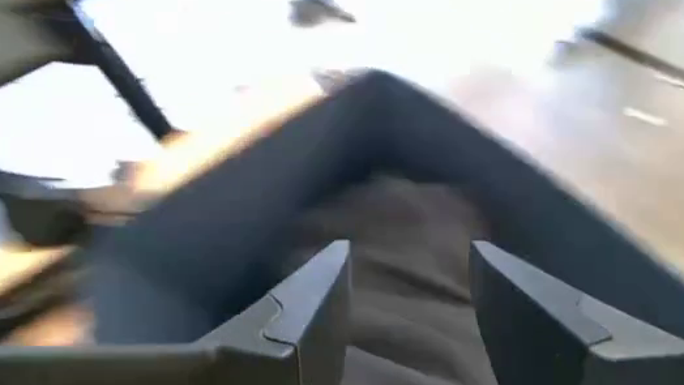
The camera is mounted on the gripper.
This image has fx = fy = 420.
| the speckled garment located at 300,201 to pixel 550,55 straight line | not in view |
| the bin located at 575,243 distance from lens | 25.7cm |
